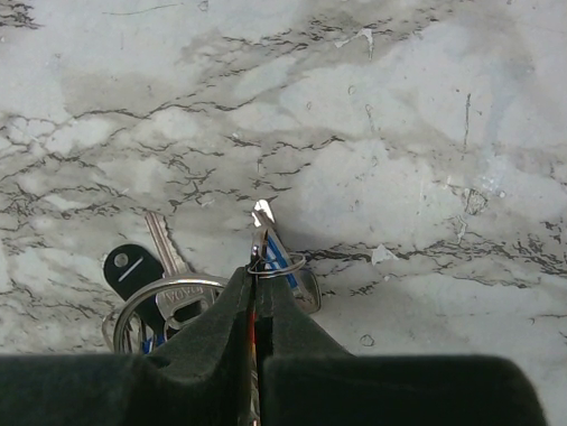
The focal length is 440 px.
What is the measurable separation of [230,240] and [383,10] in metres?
0.12

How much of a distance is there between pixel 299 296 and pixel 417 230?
0.184 feet

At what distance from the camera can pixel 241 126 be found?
19.1cm

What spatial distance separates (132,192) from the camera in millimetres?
200

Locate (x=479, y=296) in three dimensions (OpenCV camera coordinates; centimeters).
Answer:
(8.0, 3.4, 17.9)

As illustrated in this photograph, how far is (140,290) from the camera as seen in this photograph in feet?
0.64

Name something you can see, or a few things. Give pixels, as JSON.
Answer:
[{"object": "keyring", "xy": [159, 304]}]

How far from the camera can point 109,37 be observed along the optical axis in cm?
19.9

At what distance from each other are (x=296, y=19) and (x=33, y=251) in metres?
0.16

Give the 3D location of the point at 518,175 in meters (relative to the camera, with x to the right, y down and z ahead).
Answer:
(0.093, -0.015, 0.175)

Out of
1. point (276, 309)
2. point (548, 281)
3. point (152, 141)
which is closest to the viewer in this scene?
point (276, 309)

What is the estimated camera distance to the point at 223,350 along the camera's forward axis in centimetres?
7.9

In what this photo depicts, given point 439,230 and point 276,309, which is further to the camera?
point 439,230

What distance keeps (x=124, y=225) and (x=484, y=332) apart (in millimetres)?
162

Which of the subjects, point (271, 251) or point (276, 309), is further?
point (271, 251)

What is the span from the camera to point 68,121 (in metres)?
0.20

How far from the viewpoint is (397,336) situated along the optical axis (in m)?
0.18

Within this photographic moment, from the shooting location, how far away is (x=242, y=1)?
18.9cm
